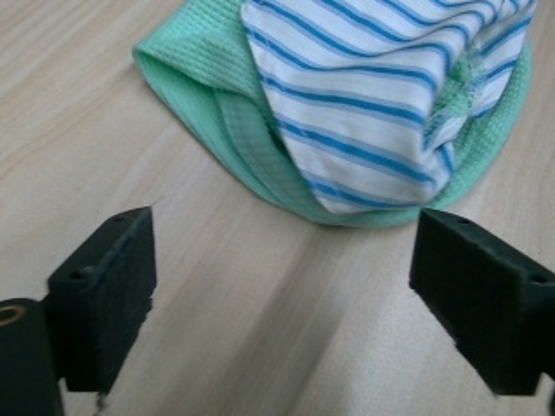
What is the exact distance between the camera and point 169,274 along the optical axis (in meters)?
0.13

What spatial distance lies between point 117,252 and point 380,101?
9.3 centimetres

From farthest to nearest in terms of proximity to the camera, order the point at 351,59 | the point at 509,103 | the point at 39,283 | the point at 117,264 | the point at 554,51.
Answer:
1. the point at 554,51
2. the point at 509,103
3. the point at 351,59
4. the point at 39,283
5. the point at 117,264

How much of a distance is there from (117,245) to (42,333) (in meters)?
0.02

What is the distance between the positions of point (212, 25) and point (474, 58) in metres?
0.10

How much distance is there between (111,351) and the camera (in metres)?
0.07

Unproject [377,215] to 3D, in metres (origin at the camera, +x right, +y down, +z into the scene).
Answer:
(0.037, 0.003, 0.144)

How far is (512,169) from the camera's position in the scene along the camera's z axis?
168 millimetres

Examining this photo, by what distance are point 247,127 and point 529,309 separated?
0.10m

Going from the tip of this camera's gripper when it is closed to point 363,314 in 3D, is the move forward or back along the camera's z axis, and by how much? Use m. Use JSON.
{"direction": "forward", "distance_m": 0.019}

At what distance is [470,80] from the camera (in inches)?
6.00

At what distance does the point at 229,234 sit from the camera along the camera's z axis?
135mm

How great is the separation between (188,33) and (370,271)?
113 millimetres

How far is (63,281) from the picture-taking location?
6.2cm

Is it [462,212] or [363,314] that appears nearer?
[363,314]

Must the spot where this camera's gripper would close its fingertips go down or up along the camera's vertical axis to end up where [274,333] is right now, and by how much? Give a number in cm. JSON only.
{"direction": "down", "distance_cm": 3.4}

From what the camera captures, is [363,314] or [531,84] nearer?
[363,314]

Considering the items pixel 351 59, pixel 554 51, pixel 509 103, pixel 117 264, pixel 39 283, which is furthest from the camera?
pixel 554 51

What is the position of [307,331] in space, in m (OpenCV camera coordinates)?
(0.010, 0.042, 0.127)

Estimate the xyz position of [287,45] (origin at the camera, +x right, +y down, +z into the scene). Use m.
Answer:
(0.003, -0.060, 0.140)

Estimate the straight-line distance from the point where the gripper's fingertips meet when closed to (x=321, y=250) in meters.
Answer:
0.03

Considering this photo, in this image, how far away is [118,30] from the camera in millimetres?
160

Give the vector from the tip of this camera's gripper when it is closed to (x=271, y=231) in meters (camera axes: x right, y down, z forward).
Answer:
(-0.004, 0.001, 0.024)

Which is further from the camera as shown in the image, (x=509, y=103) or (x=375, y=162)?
(x=509, y=103)

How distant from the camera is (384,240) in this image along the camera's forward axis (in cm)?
14.4

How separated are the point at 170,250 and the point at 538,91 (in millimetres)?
186

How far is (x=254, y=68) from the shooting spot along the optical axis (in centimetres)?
13.6
